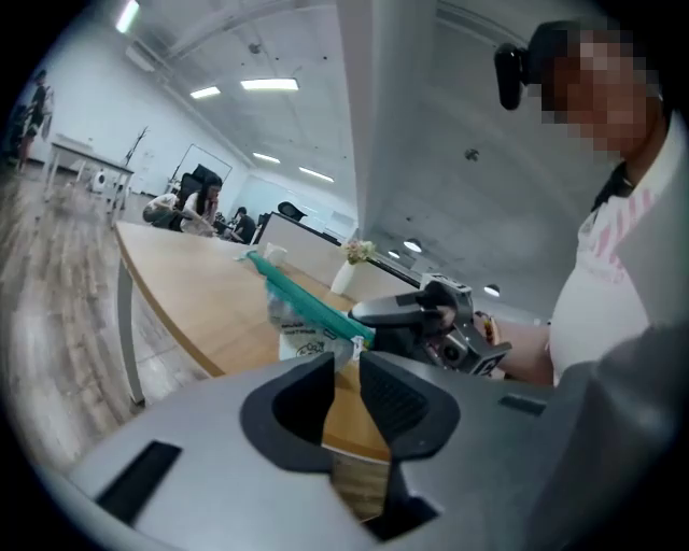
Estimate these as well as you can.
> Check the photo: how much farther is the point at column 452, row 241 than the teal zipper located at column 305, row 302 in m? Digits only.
4.81
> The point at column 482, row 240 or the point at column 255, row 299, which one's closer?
point at column 255, row 299
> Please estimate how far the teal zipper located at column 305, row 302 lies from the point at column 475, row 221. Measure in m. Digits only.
4.99
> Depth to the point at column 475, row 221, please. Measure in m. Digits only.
3.48
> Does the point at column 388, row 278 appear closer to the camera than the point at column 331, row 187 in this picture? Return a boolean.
true
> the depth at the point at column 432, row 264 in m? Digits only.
6.55
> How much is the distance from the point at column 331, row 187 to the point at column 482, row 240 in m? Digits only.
5.26
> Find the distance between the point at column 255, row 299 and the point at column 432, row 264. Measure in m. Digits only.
7.38
